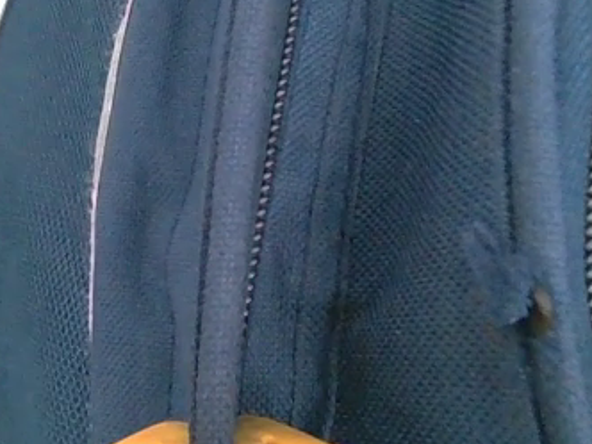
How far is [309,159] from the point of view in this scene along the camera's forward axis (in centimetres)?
10.2

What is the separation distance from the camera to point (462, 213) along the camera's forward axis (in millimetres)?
101

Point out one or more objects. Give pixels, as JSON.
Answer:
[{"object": "student bag", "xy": [355, 132]}]

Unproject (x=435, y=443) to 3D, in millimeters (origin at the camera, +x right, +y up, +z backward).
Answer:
(19, -30, -99)

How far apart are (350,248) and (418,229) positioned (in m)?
0.011

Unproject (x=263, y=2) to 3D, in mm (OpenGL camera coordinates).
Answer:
(-5, 30, -94)

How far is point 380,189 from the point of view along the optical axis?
11.0 cm

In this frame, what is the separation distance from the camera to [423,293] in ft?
0.339

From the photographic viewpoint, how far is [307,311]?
0.105m

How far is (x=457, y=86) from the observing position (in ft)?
0.342

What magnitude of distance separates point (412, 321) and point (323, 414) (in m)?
0.020

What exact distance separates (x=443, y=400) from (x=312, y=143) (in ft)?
0.131

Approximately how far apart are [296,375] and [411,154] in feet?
0.123

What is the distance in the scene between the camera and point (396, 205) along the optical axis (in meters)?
0.109

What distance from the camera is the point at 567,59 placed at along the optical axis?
0.324 feet
